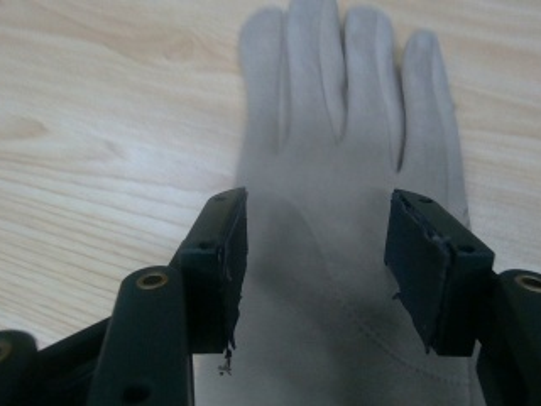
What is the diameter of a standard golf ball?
About 43 mm

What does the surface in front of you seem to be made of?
Light wood or wood-look laminate

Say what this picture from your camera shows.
It shows a pale glove lying on a light wood-grain surface between my two open dark gripper fingers.

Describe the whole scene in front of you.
A pale grey-beige glove lies flat on a light surface with a wood grain pattern, its fingers pointing away from me. My two dark gripper fingers reach in from the left and right, open on either side of the glove. Nothing else is clearly visible on the surface.

Estimate depth: the beige glove @ x=347, y=210. Report lengths in centimetres.
Its depth is about 11.8 cm.

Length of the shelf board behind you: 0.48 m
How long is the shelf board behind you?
0.48 m

